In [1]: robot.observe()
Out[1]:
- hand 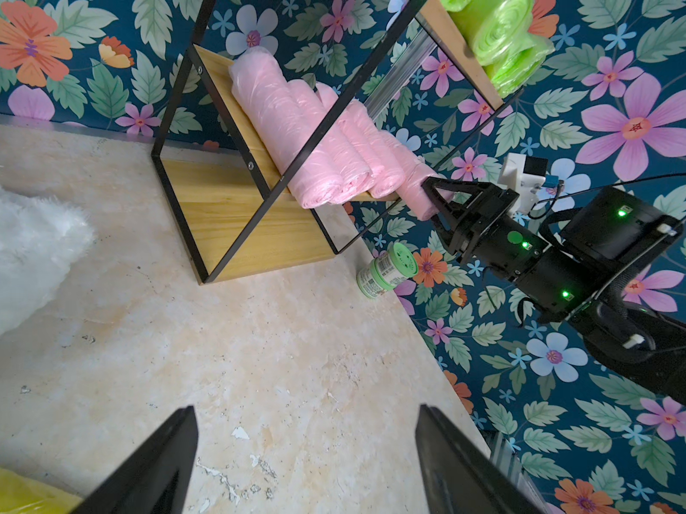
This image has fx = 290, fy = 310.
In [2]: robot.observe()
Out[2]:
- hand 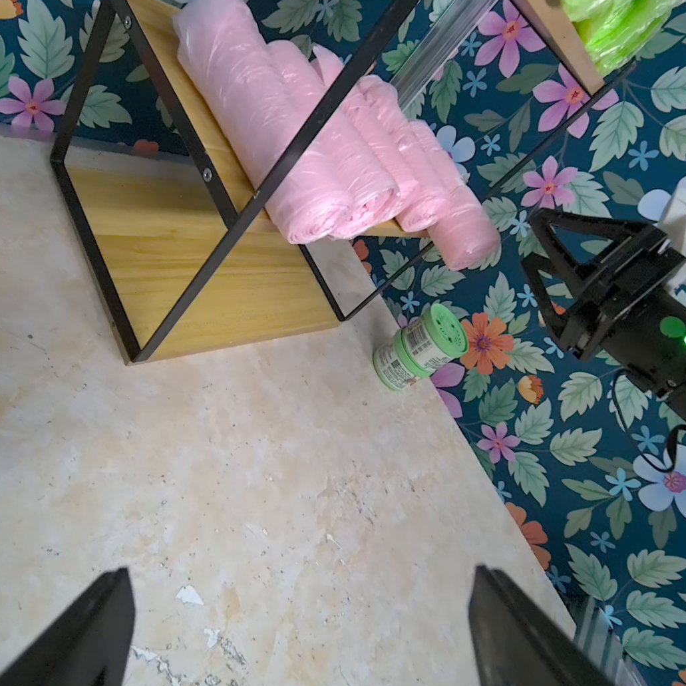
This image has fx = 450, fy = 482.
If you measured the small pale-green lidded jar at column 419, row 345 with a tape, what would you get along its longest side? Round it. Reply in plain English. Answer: Around 12 cm long.
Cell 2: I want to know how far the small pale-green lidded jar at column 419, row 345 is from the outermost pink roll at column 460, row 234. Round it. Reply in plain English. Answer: They're about 16 cm apart.
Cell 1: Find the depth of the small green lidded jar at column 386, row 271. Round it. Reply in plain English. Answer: Approximately 55 cm.
